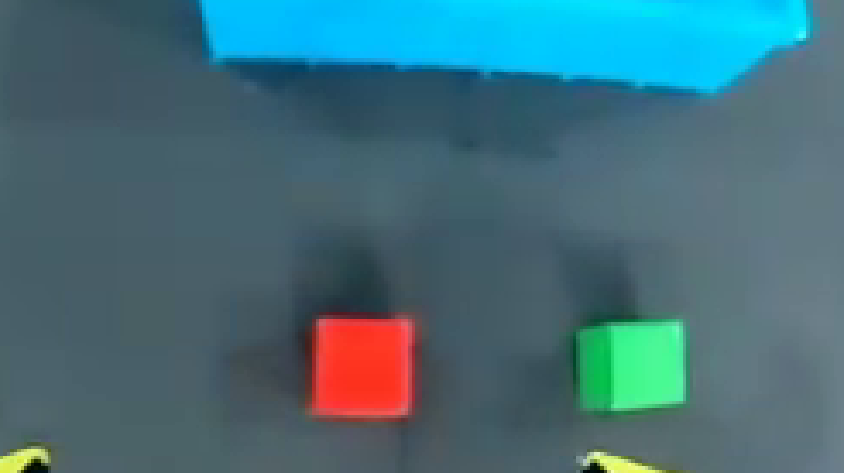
[request] So the gripper opens to 7cm. Is the red cube near x=361, y=361 narrow enough for it?
[reply] yes
[request] Left or right: which way does the red cube near x=361, y=361 travel to reach the empty blue box near x=492, y=22 in this shot?
[reply] right
[request] Please state whether the empty blue box near x=492, y=22 is down or up from the red cube near x=361, y=361 in the image frame.
[reply] up
